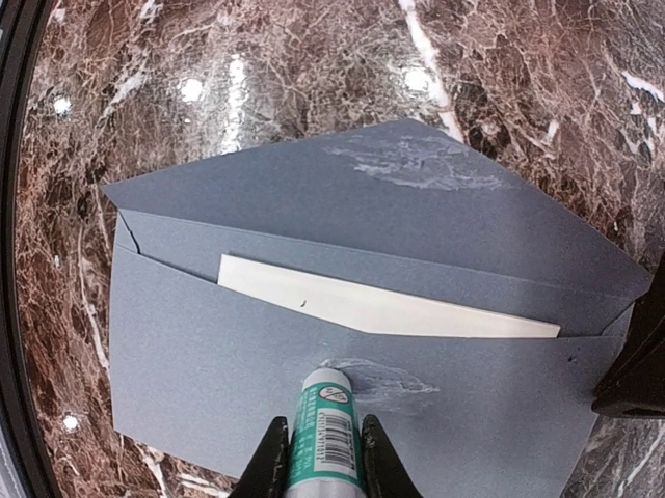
Give me the direct distance from the envelope @ (x=197, y=342) to the glue stick @ (x=324, y=423). -> about 7.0 cm
Compute the depth of the glue stick @ (x=324, y=423) in camera coordinates. -> about 8.4 cm
Give an estimate of the distance between pixel (x=561, y=327) and the letter @ (x=364, y=306). -> about 7.7 cm
how far is it pixel (x=255, y=127) to pixel (x=608, y=139) -> about 13.9 cm
How far does the envelope @ (x=197, y=342) lie from the point of view of this shot? -> about 13.2 cm
How far off is the letter @ (x=364, y=306) from whoever took this picture? -> about 12.1 cm
Estimate the distance from the camera to pixel (x=308, y=88). -> about 12.0 cm
